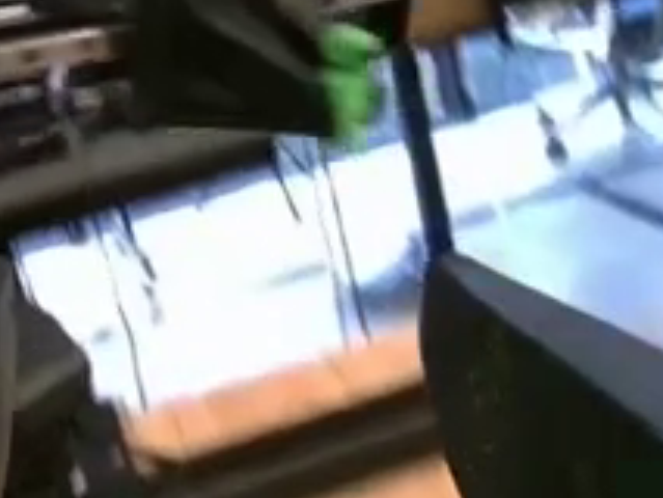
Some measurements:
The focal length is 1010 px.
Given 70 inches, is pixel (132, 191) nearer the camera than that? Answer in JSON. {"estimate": true}
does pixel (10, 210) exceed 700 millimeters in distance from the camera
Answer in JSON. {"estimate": true}
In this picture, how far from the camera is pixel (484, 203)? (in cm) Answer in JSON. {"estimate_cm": 351.1}
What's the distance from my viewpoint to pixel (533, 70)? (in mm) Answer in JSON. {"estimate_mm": 3768}
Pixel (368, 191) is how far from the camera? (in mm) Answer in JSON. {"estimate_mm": 3607}
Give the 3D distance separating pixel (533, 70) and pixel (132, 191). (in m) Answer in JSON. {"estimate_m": 2.947}
